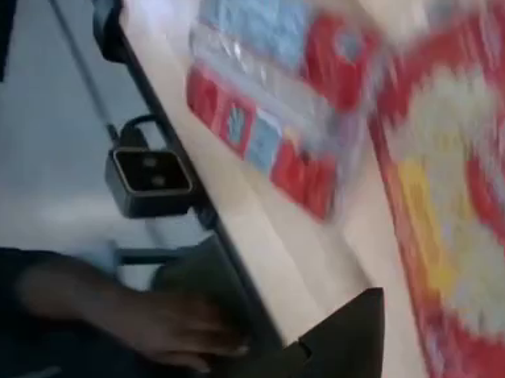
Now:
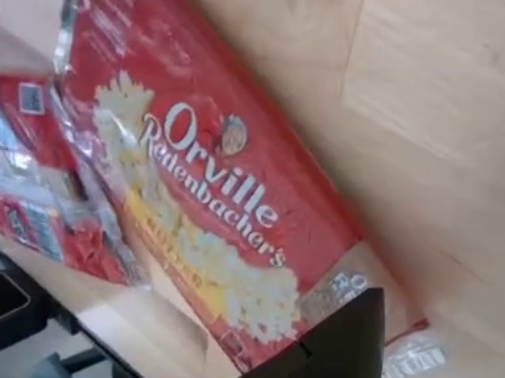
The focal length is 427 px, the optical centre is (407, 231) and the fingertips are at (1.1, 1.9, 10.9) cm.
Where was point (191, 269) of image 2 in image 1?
[436, 243]
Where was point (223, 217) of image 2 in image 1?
out of view
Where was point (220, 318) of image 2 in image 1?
[438, 294]
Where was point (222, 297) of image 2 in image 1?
[454, 278]
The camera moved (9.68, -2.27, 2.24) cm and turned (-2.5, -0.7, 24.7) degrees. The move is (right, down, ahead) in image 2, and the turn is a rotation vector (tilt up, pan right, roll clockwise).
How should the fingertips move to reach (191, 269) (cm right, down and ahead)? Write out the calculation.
Same point in image 1: (436, 243)
Lens distortion: small
Corrected for the turn = (436, 243) rotated by (2.5, 0.7, -24.7) degrees = (440, 211)
Shift in x = 440 − 191 = 249 px
Pixels from centre = 440 − 407 = 33 px
Depth = (focal length × move right − pixels from centre × move ahead) / shift = (427 × 9.68 − 33 × 2.24) / 249 = (4133.36 − 73.92) / 249 = 4059.44 / 249 = 16.3 cm
Right of the camera = (x − centre x) × depth / focal length = (191 − 407) × 16.3 / 427 = -8.2 cm
Down from the camera = (y − centre y) × depth / focal length = (269 − 231) × 16.3 / 427 = 1.5 cm
From the fingertips = (right, down, depth) − fingertips = (-8.2, 1.5, 16.3) − (1.1, 1.9, 10.9) = (-9.3, -0.4, 5.4) cm
Between the fingers? no
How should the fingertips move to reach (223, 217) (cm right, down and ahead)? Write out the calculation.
Same point in image 1: out of view, so can't triangulate
Estimated depth ≈ 14.1 cm
Right of the camera = (x − centre x) × depth / focal length = (223 − 407) × 14.1 / 427 = -6.1 cm
Down from the camera = (y − centre y) × depth / focal length = (217 − 231) × 14.1 / 427 = -0.5 cm
From the fingertips = (right, down, depth) − fingertips = (-6.1, -0.5, 14.1) − (1.1, 1.9, 10.9) = (-7.2, -2.4, 3.2) cm
Between the fingers? no
